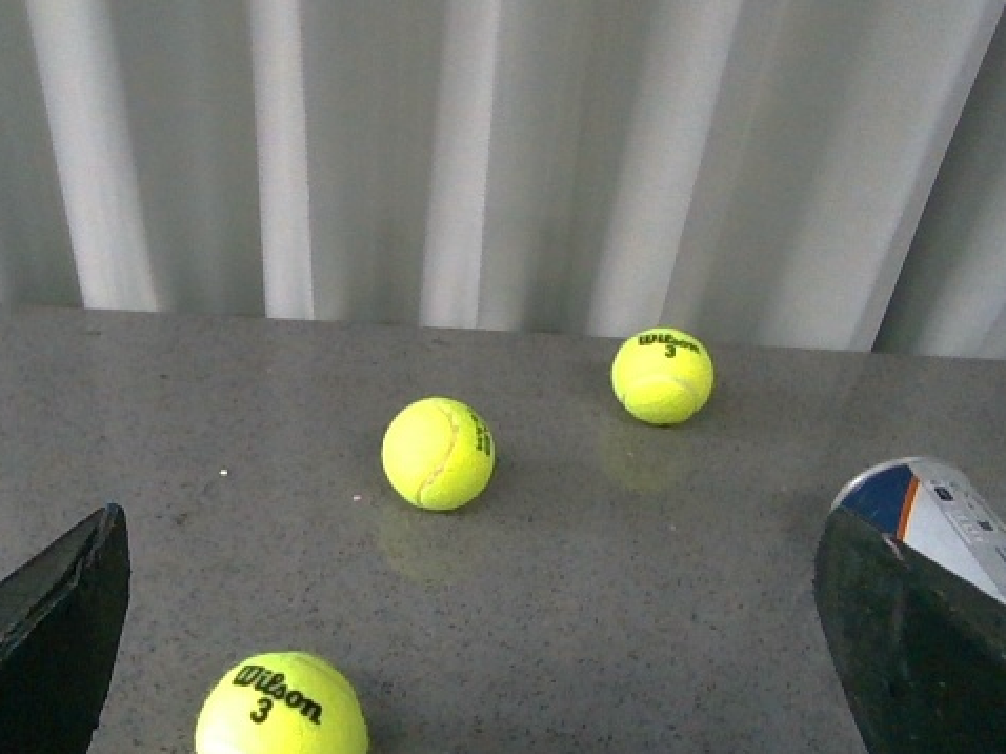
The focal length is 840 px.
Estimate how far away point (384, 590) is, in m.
0.451
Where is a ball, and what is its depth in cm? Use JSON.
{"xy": [285, 742], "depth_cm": 30.7}
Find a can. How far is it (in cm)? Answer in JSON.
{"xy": [916, 500], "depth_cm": 40.1}
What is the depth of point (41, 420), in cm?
56.7
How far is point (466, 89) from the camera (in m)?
0.602
